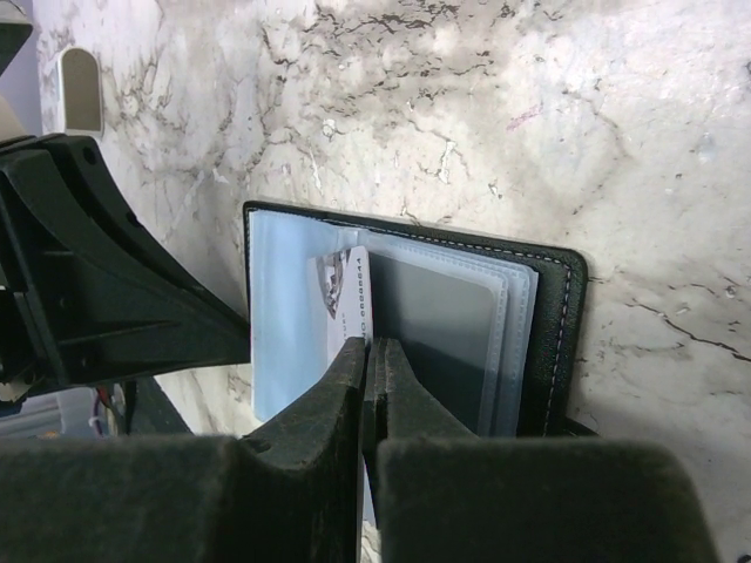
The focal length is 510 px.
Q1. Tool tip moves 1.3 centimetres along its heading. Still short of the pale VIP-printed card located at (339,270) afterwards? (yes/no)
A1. Yes

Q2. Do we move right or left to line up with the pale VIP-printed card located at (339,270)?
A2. Left

